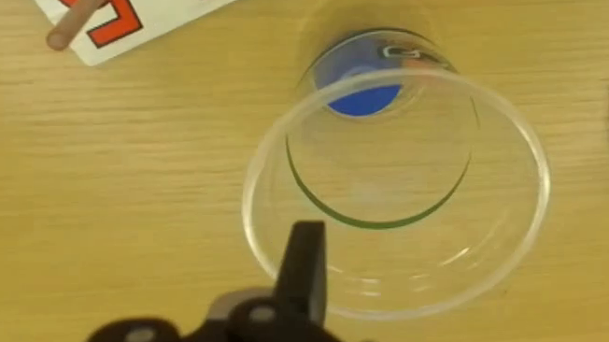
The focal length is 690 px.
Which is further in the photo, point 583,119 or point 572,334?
point 572,334

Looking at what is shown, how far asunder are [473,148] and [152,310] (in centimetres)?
19.6

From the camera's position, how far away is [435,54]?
0.909ft

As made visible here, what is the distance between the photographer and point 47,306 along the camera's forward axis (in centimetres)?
38.5

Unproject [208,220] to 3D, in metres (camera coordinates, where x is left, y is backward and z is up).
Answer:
(0.047, -0.352, -0.024)

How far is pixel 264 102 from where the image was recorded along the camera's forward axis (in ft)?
1.027

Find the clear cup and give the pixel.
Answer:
(425, 262)

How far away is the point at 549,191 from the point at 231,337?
0.263m

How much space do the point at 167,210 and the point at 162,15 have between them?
110mm

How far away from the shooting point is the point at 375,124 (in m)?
0.312

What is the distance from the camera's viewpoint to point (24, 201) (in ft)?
1.132

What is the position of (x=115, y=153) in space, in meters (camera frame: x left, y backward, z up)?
(0.087, -0.330, 0.008)

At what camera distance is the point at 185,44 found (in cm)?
29.7

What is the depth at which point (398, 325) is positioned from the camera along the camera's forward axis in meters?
0.395

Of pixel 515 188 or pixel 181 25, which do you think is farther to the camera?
pixel 515 188

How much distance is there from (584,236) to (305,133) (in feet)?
0.542

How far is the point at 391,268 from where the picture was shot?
35.6 centimetres

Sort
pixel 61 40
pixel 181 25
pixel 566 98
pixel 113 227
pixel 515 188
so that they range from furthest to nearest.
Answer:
pixel 113 227 > pixel 515 188 > pixel 566 98 > pixel 181 25 > pixel 61 40
